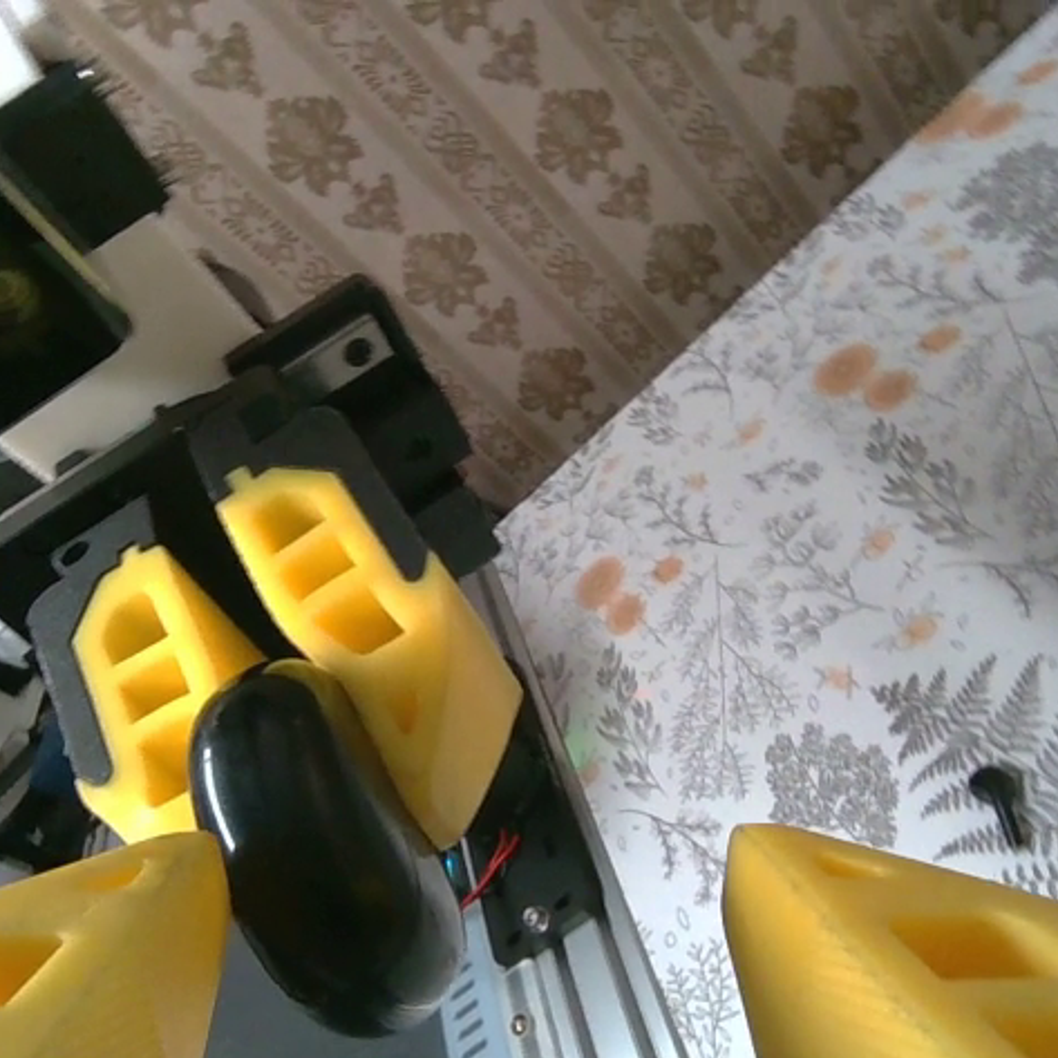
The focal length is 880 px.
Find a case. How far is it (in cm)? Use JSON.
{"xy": [314, 851], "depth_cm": 9.4}
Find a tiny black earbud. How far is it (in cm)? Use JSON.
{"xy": [1000, 788], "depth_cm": 33.6}
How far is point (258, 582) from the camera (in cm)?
13.6
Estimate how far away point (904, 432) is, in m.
0.475
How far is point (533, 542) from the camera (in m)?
0.671
